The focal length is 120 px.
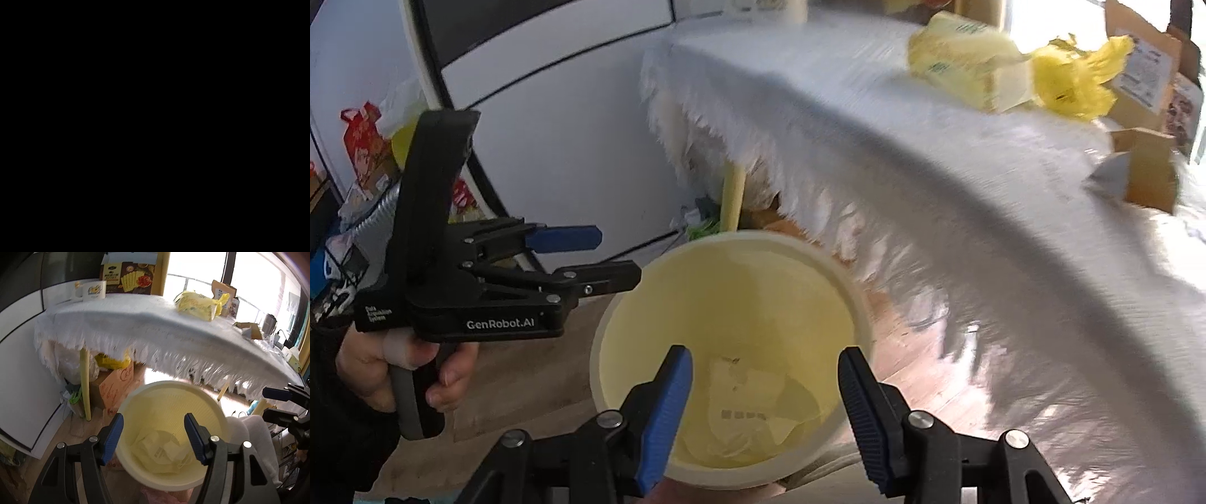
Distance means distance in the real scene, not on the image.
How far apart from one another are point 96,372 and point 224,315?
2.422 ft

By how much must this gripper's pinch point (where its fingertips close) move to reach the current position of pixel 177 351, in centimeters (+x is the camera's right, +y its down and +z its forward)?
(4.8, -9.9, 9.0)

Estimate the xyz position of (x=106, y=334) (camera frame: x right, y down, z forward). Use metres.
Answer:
(-0.104, -0.112, 0.237)

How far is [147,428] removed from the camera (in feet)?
0.91

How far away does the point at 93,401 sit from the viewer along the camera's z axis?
0.74m

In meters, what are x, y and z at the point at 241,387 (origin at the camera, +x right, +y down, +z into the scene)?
(0.205, 0.008, 0.224)

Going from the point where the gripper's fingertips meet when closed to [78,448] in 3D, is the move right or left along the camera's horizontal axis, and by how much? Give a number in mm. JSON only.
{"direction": "left", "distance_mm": 58}

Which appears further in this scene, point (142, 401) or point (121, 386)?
point (121, 386)

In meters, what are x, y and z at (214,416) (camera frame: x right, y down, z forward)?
(0.136, 0.073, 0.234)

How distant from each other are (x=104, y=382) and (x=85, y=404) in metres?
0.19

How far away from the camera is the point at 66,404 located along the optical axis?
68.4 cm

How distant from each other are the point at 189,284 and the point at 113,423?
241.3 centimetres

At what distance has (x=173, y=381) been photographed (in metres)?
0.28

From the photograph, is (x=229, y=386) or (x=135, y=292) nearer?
(x=229, y=386)

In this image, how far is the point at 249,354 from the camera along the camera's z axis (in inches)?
7.00

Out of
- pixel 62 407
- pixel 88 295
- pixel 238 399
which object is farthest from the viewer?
pixel 238 399

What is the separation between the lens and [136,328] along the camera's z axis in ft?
0.70

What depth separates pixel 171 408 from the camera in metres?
0.29

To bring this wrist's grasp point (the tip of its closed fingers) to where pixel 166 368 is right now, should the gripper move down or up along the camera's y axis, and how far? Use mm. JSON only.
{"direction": "up", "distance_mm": 68}

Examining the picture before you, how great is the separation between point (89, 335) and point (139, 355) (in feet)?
0.47

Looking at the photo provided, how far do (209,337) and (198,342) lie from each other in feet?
0.08

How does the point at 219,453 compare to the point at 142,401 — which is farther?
the point at 142,401

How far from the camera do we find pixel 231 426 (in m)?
0.26

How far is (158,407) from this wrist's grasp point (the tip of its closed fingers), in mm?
158

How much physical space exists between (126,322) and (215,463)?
0.25m

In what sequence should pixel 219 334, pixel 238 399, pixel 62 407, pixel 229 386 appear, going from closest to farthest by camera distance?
pixel 219 334, pixel 229 386, pixel 62 407, pixel 238 399

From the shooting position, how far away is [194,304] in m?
0.24
